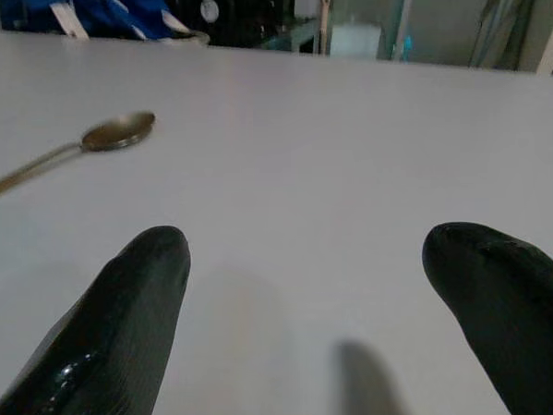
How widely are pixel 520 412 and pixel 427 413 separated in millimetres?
47

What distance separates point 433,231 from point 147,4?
3.073ft

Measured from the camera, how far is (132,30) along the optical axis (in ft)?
2.720

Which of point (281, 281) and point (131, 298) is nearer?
point (131, 298)

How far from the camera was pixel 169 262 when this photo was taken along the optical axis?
8.7cm

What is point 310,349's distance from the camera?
0.133m

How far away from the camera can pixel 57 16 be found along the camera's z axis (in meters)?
0.807

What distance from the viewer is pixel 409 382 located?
0.122 metres

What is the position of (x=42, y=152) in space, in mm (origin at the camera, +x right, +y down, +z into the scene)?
(-162, -38, 265)

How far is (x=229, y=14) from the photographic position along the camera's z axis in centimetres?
91.7

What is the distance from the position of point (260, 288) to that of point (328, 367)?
0.043m

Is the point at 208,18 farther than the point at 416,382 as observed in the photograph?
Yes

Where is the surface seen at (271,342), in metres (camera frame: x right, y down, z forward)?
(-0.002, 0.048, 0.135)

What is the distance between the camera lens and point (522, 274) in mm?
69

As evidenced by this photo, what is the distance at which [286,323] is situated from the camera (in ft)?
0.468

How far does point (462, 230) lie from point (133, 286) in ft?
0.241

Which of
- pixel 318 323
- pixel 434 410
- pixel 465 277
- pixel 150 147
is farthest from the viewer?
pixel 150 147

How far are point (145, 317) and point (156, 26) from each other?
923 millimetres

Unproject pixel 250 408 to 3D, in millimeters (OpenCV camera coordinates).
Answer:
(-8, 61, 115)

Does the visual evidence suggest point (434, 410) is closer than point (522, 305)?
No

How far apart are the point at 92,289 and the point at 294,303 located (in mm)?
94

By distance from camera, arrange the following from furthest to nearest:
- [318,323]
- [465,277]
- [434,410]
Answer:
1. [318,323]
2. [434,410]
3. [465,277]

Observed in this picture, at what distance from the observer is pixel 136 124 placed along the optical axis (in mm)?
296
